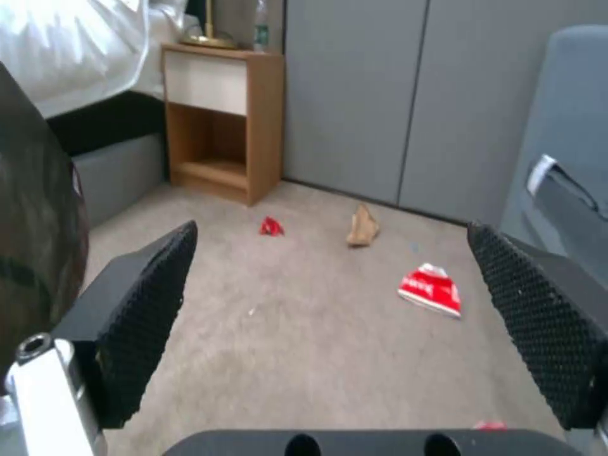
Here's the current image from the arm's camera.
Give a pixel on a small red scrap, and its distance along the optical axis in centimetres. Answer unknown if you can't see it.

column 272, row 227, 114.5 centimeters

Could you estimate how far point column 283, row 195 is from the camera?

142.4 centimeters

